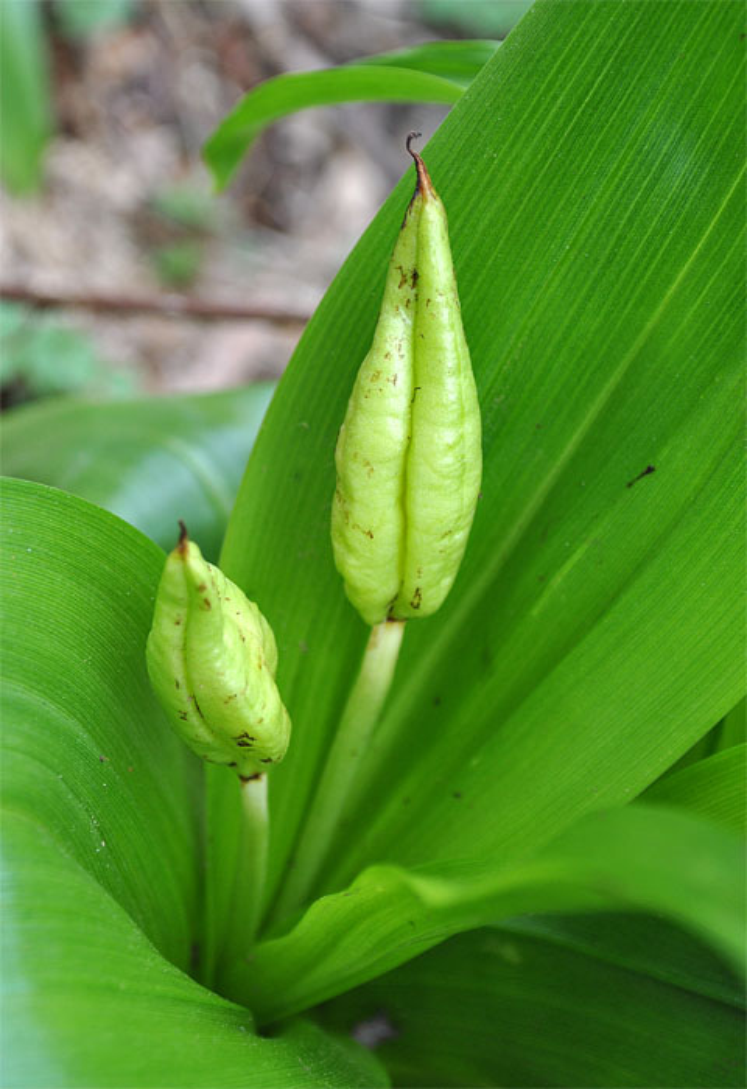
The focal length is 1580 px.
camera range to the green leaf at (315, 94)	23.9 centimeters
the curled dark tip at (419, 167) camera range	16.6 centimeters
the small seed pod at (411, 433) camera range	17.6 centimeters
farther target (the pale green stalk at (341, 764), the broad green leaf at (487, 893))	the pale green stalk
lens-to-point (363, 531) distance	18.2 centimeters
point (570, 207) distance from lens	18.9 centimeters
depth to point (621, 414)	19.9 centimeters
